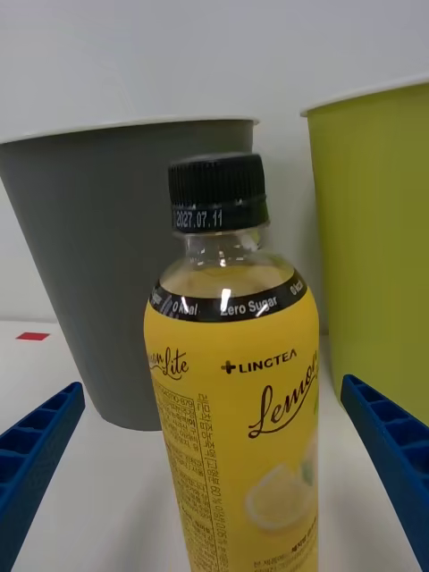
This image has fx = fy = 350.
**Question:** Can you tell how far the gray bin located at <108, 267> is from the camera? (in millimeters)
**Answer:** About 219 mm.

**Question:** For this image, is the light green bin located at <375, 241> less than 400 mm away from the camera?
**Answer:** yes

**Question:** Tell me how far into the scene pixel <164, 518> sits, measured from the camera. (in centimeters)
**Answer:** About 21.5 cm.

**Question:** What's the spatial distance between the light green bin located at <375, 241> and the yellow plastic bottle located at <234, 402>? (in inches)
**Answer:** It comes to 5.6 in.

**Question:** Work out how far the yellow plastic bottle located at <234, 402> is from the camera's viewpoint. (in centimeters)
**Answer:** About 10.3 cm from the camera.

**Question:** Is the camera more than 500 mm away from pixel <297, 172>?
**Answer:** no

